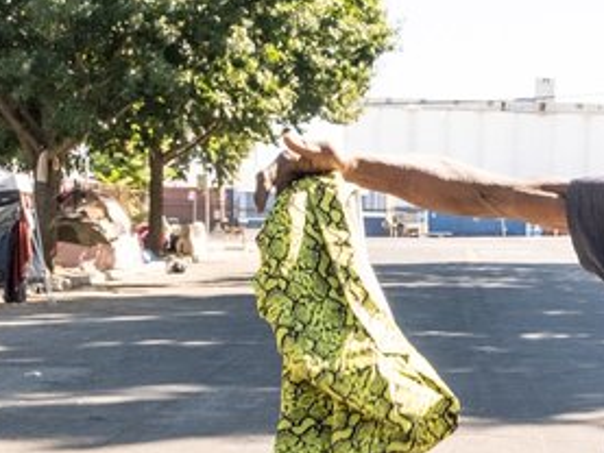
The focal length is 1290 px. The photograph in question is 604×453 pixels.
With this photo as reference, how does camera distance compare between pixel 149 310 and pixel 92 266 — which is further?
pixel 92 266

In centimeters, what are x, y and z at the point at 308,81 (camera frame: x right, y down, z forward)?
(17, -300, 2707)

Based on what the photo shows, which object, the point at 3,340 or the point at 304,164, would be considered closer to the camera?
the point at 304,164

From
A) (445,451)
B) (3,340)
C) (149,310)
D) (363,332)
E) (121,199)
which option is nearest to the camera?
(363,332)

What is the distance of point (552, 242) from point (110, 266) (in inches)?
1124

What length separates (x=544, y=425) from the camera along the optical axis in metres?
8.45

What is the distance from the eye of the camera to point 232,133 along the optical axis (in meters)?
27.9

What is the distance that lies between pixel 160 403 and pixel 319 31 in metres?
18.0

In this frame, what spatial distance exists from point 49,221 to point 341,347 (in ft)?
81.7

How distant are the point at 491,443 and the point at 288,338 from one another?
18.2ft

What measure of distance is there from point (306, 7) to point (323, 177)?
2376cm

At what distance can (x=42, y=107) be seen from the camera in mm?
27027

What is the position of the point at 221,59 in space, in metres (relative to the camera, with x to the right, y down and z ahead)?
(-1.49, -3.18, 25.14)

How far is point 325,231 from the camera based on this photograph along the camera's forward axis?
2671 millimetres

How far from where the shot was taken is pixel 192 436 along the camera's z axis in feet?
26.9

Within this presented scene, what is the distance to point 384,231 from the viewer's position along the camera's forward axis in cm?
6017

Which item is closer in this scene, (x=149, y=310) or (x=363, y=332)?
(x=363, y=332)

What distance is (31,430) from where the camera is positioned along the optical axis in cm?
859

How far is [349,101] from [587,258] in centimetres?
2932

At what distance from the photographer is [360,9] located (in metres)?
31.1

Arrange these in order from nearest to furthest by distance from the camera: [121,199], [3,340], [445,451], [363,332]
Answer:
[363,332] → [445,451] → [3,340] → [121,199]

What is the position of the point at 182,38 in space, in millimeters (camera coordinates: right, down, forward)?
(-2185, -3517, 24739)

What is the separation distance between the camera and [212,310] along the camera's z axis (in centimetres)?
1831
